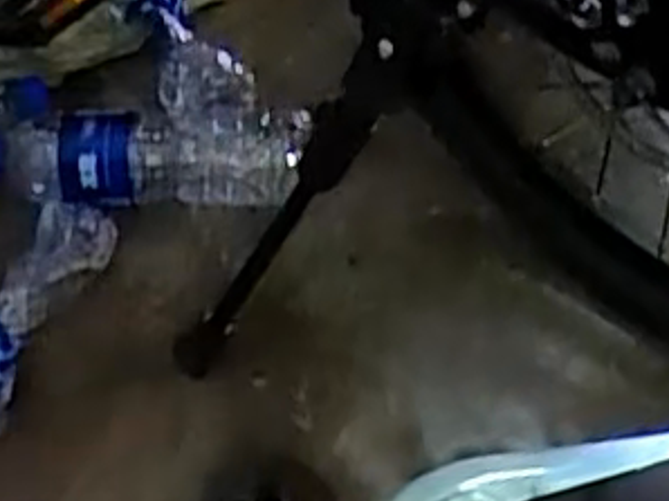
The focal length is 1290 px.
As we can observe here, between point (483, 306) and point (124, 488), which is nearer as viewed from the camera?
point (124, 488)

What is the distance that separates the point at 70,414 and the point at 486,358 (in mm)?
260

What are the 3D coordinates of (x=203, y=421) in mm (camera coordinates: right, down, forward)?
(-79, 103, 782)

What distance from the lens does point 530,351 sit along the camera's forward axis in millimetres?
812

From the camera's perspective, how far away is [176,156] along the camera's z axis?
866mm

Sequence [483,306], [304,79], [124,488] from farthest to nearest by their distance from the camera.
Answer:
[304,79] > [483,306] > [124,488]

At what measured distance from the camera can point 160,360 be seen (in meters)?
0.80

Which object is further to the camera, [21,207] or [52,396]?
[21,207]

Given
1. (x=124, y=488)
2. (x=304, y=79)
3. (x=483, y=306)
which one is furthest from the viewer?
(x=304, y=79)

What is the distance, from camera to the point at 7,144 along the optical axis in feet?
2.84

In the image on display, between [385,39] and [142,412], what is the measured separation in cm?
27.2

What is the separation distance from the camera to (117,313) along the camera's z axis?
32.69 inches

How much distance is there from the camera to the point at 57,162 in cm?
86.1

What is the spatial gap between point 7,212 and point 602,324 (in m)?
0.40

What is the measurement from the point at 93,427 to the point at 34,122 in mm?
213

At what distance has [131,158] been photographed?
86.0 cm

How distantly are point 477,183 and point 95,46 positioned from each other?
0.30m

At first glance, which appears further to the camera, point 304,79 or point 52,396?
point 304,79

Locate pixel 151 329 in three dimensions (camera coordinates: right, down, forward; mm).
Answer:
(-115, 50, 814)

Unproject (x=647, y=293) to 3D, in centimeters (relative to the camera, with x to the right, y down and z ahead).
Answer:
(19.7, 2.7, 80.4)

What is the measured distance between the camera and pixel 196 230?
2.850ft

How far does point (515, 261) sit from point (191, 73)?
0.922 feet

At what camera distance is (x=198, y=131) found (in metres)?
0.88
